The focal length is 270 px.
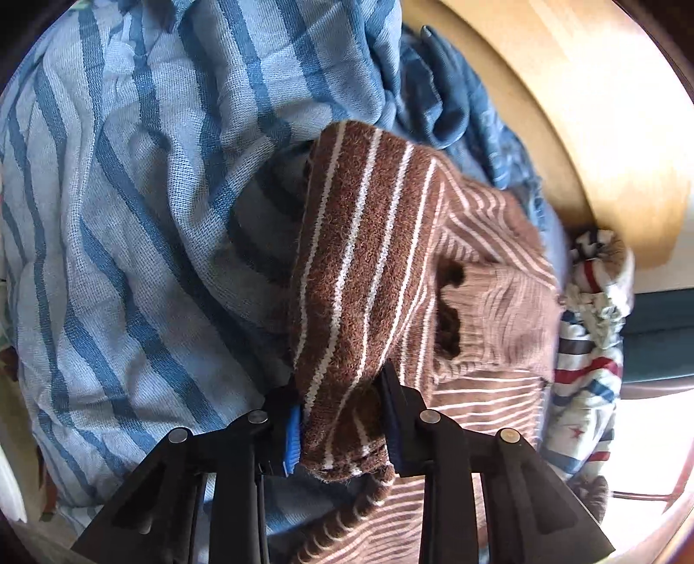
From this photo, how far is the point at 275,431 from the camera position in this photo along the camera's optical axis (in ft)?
0.234

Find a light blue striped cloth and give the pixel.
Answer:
(130,217)

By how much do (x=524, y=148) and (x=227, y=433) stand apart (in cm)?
53.8

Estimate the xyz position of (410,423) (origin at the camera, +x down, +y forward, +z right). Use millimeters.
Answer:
(40, 74, 21)

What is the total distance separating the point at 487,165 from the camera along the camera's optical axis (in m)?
0.277

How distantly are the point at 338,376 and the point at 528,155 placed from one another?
520mm

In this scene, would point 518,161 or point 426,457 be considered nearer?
point 426,457

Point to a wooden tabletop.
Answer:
[586, 109]

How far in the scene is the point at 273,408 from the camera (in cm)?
8.2

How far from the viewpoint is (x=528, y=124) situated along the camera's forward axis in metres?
0.282

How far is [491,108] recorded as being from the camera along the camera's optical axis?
240mm

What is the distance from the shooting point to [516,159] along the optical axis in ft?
1.091

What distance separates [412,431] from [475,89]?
35.2 cm

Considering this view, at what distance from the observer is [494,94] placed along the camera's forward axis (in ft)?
0.823

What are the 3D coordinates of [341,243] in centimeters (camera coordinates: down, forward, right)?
(-1.7, 8.9, 0.0)

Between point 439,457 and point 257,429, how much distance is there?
0.169 feet

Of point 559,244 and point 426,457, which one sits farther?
point 559,244

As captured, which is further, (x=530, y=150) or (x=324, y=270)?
(x=530, y=150)

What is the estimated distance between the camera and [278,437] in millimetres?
69
